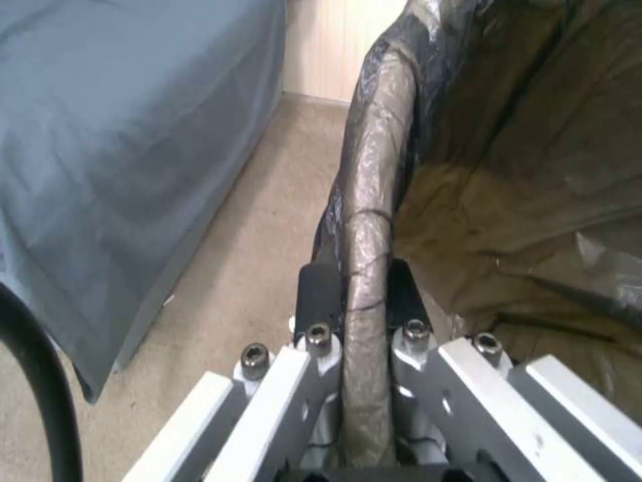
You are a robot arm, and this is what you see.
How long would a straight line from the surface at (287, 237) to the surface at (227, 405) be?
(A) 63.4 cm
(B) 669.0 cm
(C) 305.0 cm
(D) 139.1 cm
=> (A)
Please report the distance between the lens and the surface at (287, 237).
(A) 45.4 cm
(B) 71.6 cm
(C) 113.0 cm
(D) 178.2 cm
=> (B)
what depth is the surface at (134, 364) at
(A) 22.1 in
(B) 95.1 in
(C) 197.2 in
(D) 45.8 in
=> (A)
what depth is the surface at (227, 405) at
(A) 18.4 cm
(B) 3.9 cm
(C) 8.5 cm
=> (C)
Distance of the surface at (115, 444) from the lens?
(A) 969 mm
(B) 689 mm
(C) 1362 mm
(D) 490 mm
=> (D)
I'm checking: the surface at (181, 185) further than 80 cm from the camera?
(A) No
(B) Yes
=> (A)
